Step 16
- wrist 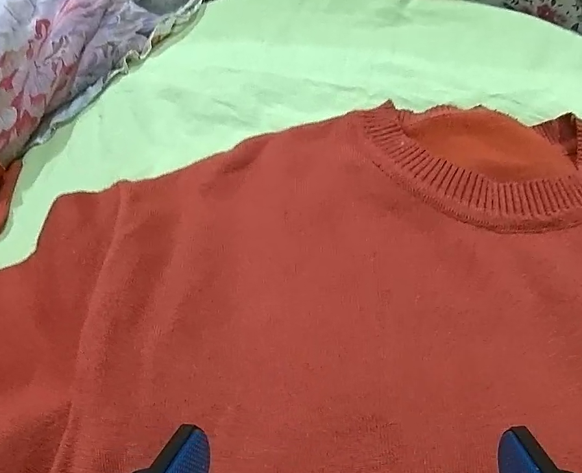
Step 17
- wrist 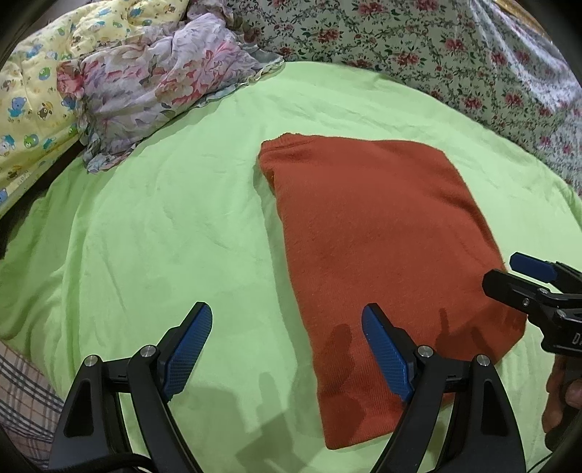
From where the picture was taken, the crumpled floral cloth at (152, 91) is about 26 cm away.
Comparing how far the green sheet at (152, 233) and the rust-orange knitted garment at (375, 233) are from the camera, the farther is the green sheet.
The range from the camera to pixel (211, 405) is 14 cm.
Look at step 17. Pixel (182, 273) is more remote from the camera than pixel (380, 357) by 11 cm.
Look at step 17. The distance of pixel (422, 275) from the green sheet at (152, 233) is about 27 cm.
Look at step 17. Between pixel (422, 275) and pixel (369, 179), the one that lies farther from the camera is pixel (369, 179).
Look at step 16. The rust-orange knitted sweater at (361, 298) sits 17 cm from the camera.
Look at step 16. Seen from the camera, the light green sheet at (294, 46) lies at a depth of 30 cm.
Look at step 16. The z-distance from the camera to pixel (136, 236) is 19 cm.
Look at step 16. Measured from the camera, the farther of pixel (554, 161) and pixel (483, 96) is pixel (483, 96).
